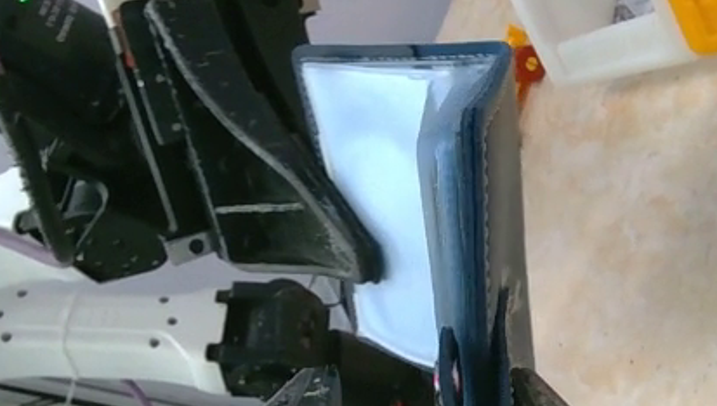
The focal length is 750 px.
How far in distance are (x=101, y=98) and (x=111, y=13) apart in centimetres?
6.8

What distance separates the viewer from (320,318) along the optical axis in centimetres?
56.5

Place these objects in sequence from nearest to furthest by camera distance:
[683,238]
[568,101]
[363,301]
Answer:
[363,301] → [683,238] → [568,101]

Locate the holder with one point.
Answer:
(476, 205)

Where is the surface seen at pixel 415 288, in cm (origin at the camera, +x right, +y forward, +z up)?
(1.8, 22.4, -2.6)

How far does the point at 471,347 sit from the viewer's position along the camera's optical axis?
12.4 centimetres

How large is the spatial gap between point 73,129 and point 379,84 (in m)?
0.186

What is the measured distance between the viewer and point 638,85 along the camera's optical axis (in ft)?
1.461

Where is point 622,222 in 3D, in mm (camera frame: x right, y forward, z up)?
(152, 418, -11)

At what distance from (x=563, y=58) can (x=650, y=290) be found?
0.157 meters

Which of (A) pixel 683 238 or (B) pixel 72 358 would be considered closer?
(A) pixel 683 238

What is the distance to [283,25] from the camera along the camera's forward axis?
11.04 inches

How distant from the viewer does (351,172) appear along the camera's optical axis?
0.766ft

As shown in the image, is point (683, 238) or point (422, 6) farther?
point (422, 6)

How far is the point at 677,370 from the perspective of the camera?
0.343m

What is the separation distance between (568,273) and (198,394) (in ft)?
1.910

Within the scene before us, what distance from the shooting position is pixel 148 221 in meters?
0.392

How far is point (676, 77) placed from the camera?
41.5 centimetres
